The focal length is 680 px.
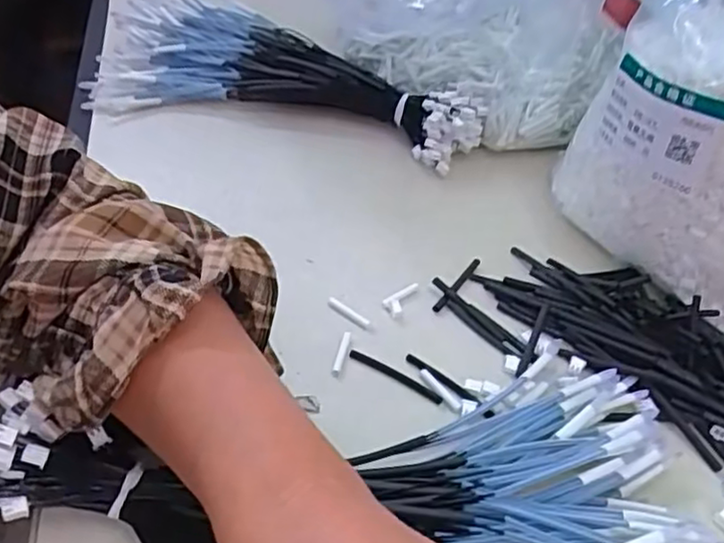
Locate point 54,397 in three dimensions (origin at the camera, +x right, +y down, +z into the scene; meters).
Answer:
(-0.104, 0.043, 0.223)

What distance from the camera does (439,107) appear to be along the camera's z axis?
460 mm

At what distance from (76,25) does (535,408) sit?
0.99 metres

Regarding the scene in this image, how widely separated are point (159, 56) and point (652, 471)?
0.43 meters

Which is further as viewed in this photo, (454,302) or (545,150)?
(545,150)

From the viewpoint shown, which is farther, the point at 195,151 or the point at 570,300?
the point at 195,151

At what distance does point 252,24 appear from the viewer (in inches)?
21.05

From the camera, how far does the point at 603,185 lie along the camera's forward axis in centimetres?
39.0

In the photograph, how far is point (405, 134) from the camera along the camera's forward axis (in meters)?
0.48

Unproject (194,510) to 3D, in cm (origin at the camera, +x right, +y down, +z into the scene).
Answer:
(-6.1, 8.6, 24.0)

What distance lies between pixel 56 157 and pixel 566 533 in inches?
9.53

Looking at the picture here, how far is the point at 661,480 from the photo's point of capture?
0.30 metres

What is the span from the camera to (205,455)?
17.6cm

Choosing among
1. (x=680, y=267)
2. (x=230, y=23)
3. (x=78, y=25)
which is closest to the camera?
(x=680, y=267)

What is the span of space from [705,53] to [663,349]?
0.14 metres

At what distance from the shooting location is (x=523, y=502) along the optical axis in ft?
0.85

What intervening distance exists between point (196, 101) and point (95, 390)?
1.046ft

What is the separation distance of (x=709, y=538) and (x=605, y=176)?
0.653ft

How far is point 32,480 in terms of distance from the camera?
23.1 centimetres

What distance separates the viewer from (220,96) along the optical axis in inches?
19.50

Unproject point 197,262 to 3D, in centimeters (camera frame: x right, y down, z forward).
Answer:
(-5.8, -0.3, 23.5)

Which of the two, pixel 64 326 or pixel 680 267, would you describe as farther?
pixel 680 267

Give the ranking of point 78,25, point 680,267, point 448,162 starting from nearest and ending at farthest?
point 680,267 < point 448,162 < point 78,25
